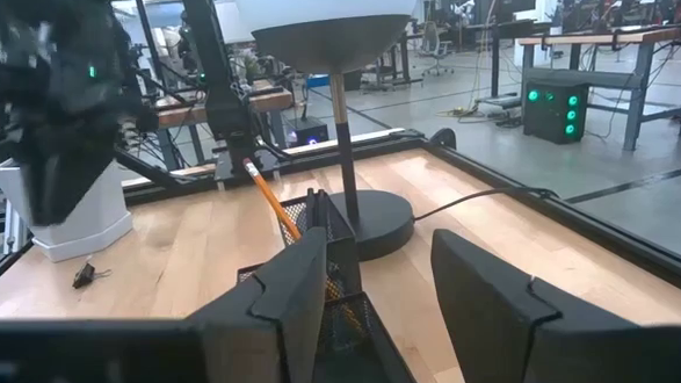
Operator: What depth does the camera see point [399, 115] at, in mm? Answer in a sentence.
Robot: The depth is 3995 millimetres.
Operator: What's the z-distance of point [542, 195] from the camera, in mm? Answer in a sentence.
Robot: It's about 506 millimetres away.
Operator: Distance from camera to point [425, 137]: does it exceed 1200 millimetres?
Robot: No
